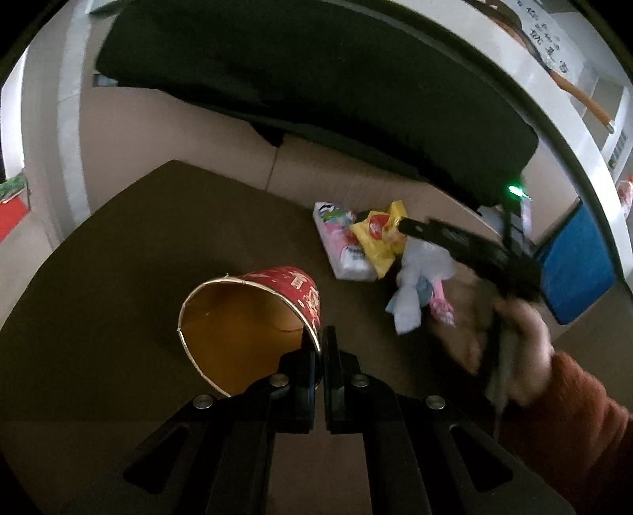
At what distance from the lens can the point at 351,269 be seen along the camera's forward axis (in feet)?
0.831

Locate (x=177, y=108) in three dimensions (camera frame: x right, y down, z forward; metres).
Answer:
(-0.205, -0.232, 0.255)

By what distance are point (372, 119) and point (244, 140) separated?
6.68 inches

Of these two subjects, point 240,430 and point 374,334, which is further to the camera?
point 374,334

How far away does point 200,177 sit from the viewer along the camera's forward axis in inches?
11.48

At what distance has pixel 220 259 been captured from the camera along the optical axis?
0.217 metres

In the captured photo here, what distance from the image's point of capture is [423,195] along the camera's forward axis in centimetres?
29.4

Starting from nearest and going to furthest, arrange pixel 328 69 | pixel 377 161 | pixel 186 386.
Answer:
pixel 186 386, pixel 328 69, pixel 377 161

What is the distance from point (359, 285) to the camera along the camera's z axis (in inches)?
10.57

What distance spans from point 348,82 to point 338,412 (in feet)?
0.890

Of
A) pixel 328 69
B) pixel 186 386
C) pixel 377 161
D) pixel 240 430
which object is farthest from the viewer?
pixel 377 161

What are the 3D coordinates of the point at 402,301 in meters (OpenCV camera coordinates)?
(0.090, 0.036, 0.245)

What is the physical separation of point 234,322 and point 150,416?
9.1 cm

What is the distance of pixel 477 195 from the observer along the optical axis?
26.3cm

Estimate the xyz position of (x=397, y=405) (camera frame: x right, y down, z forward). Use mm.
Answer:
(25, 43, 64)

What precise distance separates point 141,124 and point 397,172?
1.337ft

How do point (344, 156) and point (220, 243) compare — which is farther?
point (344, 156)

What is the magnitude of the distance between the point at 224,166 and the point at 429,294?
0.326 m

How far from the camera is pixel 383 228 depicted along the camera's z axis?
10.61 inches

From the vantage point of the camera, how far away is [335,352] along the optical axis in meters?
0.099

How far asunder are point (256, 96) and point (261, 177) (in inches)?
4.78

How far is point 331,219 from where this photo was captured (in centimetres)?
29.1

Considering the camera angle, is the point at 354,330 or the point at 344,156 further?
the point at 344,156
